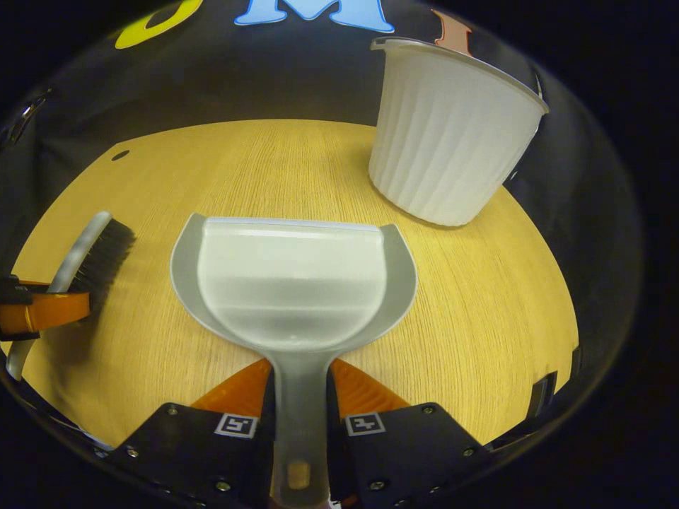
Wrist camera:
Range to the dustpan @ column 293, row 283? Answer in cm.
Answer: 17.7 centimeters.
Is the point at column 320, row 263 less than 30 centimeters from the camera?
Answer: Yes.
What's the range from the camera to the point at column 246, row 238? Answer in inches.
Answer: 7.4 inches.
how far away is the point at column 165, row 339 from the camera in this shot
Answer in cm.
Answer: 12.7 centimeters.
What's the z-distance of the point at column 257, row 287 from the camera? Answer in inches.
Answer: 6.6 inches.
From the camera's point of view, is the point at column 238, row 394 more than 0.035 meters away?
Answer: Yes.
